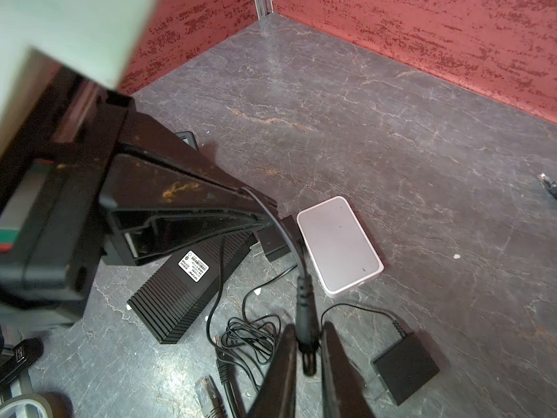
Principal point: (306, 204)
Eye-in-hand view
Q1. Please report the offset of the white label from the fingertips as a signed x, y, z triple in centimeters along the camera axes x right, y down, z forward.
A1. (-13.0, 1.9, 18.4)

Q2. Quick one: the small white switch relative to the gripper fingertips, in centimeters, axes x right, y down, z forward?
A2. (3.8, -0.3, 18.3)

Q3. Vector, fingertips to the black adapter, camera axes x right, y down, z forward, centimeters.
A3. (9.1, 9.0, 11.7)

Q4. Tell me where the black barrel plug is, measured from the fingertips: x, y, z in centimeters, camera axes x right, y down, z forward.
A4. (0.1, -1.0, 0.0)

